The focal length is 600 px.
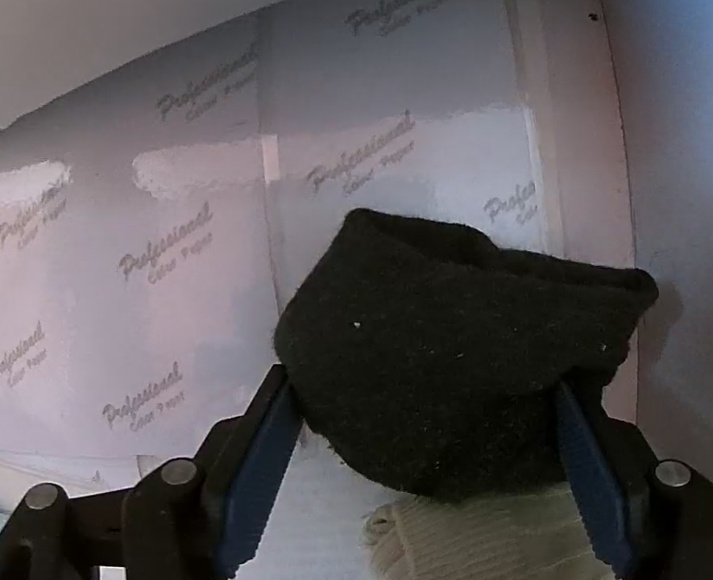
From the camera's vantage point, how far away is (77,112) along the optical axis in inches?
5.45

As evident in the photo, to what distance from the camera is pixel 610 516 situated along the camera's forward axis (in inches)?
2.63

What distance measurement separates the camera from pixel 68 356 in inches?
5.87

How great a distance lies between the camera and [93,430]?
5.99 inches

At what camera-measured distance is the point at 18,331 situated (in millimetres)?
148

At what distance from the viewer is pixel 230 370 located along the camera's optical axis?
0.150 m

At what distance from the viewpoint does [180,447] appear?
0.153m

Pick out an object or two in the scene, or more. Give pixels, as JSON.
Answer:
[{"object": "rolled black sock", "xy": [452, 342]}]

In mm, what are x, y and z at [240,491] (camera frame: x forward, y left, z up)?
(75, 16, -28)

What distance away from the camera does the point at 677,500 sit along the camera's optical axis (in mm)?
62
